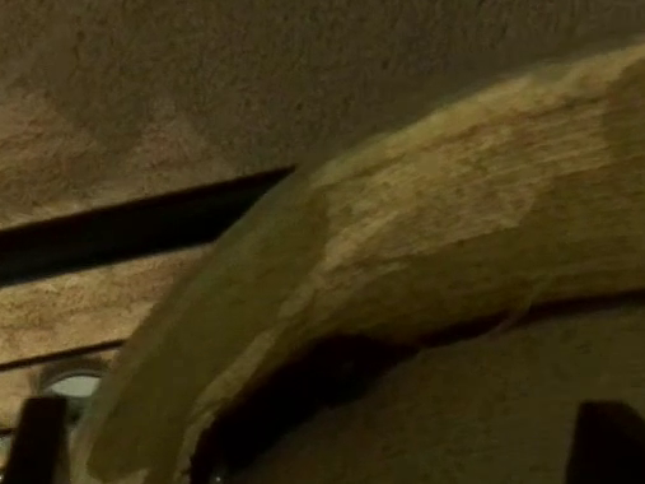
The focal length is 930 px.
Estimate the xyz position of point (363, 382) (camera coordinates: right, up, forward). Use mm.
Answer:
(10, -38, 253)

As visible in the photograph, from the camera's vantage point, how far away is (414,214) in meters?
0.228

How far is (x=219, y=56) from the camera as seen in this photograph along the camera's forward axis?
35.7cm

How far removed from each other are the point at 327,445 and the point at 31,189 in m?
0.196

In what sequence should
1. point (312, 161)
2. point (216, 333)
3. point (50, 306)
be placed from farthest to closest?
point (50, 306)
point (216, 333)
point (312, 161)

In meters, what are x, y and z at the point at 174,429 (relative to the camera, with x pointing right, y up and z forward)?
(-0.041, -0.053, 0.258)

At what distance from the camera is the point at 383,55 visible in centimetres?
37.5

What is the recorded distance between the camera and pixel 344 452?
0.790 feet

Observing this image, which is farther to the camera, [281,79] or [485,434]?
[281,79]

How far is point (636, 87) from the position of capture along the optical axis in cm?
21.9

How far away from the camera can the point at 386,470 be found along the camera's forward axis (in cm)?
23.0

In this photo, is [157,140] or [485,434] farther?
[157,140]

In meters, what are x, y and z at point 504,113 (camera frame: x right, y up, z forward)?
(0.037, 0.027, 0.214)

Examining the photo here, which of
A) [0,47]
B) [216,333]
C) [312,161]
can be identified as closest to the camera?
[312,161]

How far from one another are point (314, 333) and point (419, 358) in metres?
0.029

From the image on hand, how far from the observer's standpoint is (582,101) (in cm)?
21.8

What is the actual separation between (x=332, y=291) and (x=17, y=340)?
251 millimetres

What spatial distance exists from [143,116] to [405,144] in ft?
0.614

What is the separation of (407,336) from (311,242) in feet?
0.146

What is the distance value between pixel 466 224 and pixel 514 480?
0.060 metres

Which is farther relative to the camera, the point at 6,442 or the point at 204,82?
the point at 6,442

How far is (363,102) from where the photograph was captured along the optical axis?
1.276 feet

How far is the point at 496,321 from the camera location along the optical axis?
24.2 cm
